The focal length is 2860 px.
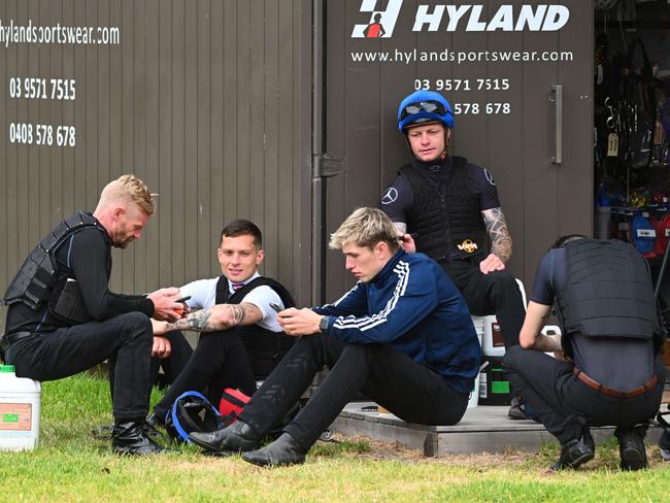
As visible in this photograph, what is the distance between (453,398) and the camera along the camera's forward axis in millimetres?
14039

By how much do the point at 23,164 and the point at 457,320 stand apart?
8327mm

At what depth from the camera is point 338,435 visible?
15852 millimetres

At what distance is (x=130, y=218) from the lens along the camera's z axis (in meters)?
14.4

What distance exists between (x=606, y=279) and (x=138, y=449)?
2.61 meters

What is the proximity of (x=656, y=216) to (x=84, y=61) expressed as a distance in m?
4.30

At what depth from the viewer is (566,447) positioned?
1305 centimetres

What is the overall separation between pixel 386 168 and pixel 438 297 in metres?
2.99

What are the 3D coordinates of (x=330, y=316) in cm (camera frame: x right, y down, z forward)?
(-2, 32, 1385)

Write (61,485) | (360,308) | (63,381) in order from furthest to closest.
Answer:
(63,381) → (360,308) → (61,485)

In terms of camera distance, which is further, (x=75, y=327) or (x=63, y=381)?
(x=63, y=381)

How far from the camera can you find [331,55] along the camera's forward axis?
16.6m

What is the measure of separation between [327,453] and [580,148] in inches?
136

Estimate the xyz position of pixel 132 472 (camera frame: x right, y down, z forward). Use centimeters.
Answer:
(-91, 100, 1292)

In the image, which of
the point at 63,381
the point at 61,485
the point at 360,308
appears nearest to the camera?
the point at 61,485

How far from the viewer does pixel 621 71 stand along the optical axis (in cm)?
2091

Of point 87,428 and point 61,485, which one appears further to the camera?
point 87,428

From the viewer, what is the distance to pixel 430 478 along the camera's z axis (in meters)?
12.9

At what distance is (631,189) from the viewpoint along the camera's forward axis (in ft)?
69.4

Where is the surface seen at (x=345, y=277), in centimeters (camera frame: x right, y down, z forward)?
(6, 15, 1680)

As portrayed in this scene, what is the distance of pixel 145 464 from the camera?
13516mm

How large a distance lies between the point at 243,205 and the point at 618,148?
408 centimetres

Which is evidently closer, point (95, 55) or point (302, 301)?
point (302, 301)
